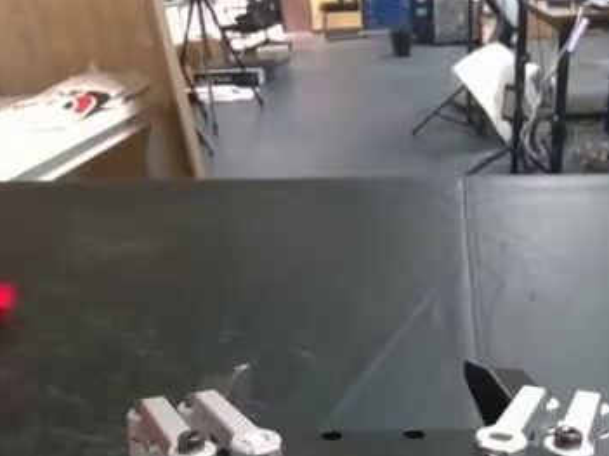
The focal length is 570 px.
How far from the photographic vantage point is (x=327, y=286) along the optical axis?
17.53 inches

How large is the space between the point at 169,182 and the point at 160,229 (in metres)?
0.131

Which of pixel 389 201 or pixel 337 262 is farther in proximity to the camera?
pixel 389 201

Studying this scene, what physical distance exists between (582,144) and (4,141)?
266.2 centimetres

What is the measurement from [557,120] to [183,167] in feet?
4.759

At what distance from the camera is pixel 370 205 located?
1.865ft

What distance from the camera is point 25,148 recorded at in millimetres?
988

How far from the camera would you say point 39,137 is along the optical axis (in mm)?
1016

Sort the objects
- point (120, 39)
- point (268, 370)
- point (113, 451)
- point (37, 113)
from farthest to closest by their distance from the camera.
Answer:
point (120, 39) → point (37, 113) → point (268, 370) → point (113, 451)

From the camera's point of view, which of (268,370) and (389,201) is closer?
(268,370)

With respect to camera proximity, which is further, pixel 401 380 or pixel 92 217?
pixel 92 217

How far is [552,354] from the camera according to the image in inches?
13.42

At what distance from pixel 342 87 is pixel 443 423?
4.476 meters

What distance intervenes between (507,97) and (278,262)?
2.918 metres

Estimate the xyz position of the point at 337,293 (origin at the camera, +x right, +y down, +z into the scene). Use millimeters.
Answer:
(26, 50, 433)

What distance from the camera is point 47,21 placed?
4.858 ft

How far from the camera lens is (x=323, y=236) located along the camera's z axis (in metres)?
0.520

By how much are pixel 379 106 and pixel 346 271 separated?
12.082 feet

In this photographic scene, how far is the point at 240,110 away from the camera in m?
4.322

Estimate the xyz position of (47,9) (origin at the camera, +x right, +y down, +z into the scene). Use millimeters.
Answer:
(-640, -545, 1469)

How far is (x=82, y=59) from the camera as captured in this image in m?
1.512

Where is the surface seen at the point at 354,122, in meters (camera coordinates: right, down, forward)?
(0.332, -0.686, 3.731)

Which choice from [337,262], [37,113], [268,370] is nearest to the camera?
[268,370]
